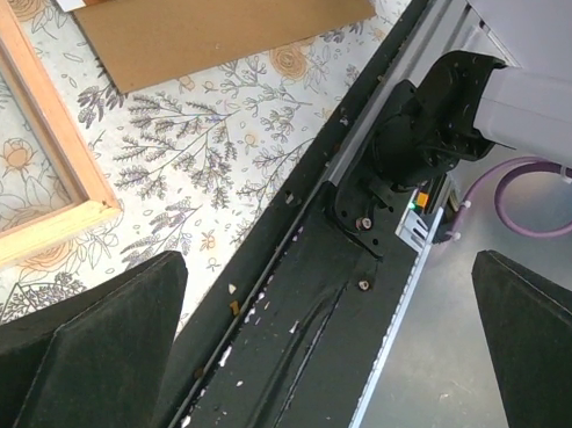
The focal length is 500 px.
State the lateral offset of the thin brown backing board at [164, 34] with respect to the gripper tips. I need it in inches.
5.4 inches left
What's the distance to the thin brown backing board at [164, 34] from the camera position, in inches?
15.5 inches
